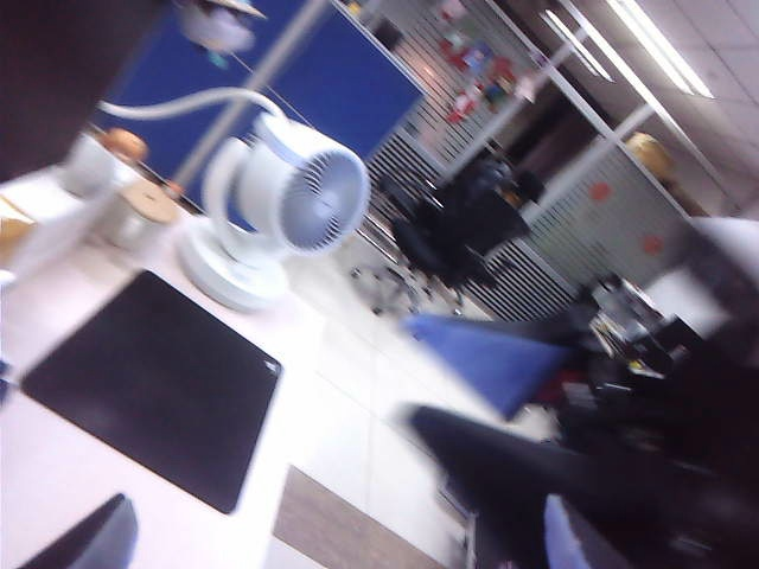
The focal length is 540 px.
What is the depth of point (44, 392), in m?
0.56
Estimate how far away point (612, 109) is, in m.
4.77
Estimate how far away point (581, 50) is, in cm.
459.1
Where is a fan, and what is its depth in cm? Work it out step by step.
Location: (297, 184)
Edges: (190, 277), (335, 142)
Size in pixels = √((335 − 190)² + (277 − 142)²) = 198 px
True size ≈ 32.4 cm
Depth = focal length × true size ÷ size in pixels = 540 × 32.4 ÷ 198 = 88.4 cm
